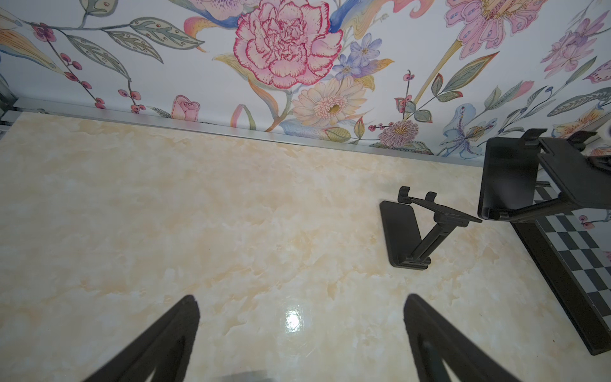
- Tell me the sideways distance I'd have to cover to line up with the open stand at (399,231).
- right: 17.5 centimeters
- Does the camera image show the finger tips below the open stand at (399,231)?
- yes
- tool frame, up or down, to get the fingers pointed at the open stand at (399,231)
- down
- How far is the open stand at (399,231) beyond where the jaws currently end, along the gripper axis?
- about 24.8 centimeters
